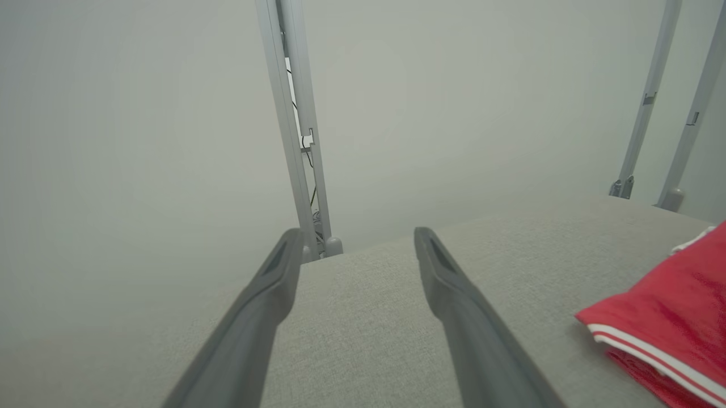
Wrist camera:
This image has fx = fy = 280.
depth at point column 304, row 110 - 21.7 inches
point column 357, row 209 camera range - 26.5 inches
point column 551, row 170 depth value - 31.9 inches
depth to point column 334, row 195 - 25.3 inches
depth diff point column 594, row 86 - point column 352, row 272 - 15.6 inches
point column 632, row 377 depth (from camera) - 7.4 inches
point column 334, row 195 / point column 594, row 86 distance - 30.6 inches
